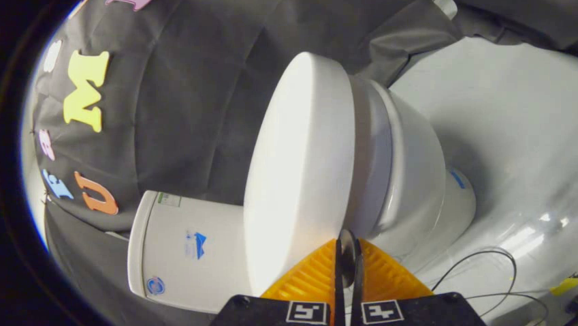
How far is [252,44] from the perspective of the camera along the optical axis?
780 mm

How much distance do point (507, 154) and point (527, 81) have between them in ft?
0.789

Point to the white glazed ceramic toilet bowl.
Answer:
(425,179)

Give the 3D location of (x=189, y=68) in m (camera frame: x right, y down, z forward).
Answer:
(-0.444, -0.422, 0.758)

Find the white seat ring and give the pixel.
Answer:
[378, 159]

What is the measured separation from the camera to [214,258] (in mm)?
459

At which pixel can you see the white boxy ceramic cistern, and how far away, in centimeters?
(186, 254), 43.9 centimeters

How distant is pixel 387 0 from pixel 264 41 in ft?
1.733

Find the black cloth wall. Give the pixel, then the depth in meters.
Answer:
(193, 63), 0.750 meters

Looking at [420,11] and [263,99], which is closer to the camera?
[420,11]

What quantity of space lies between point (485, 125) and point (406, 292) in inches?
21.84

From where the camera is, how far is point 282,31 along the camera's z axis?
2.467ft

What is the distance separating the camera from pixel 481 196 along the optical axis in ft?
1.122

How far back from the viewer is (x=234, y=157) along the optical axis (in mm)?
1105

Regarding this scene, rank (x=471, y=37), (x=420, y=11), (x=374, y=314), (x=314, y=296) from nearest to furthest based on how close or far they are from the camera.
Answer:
(x=374, y=314)
(x=314, y=296)
(x=471, y=37)
(x=420, y=11)

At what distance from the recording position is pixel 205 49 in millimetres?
730

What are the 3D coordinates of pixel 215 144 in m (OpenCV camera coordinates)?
(-0.363, -0.094, 1.023)

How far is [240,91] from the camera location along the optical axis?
2.963 feet

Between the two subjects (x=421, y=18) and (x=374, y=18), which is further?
(x=374, y=18)

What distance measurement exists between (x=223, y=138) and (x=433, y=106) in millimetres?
903

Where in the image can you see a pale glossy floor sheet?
(541, 131)

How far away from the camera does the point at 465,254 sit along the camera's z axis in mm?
330
